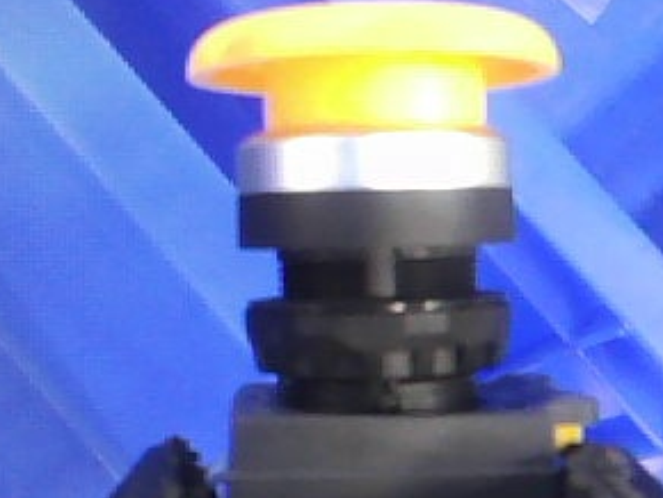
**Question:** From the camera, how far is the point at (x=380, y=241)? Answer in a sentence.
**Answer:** The z-distance from the camera to the point at (x=380, y=241) is 103 mm.

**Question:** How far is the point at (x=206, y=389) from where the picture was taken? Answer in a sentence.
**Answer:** The camera is separated from the point at (x=206, y=389) by 199 mm.

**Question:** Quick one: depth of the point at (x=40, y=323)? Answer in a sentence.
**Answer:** In this image, the depth of the point at (x=40, y=323) is roughly 265 mm.

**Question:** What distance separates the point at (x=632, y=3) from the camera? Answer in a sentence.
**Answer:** The camera sees the point at (x=632, y=3) at a depth of 405 mm.

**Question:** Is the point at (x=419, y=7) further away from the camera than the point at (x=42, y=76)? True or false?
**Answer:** False.

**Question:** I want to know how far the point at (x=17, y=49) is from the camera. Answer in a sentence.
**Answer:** From the viewpoint of this photo, the point at (x=17, y=49) is 175 mm away.

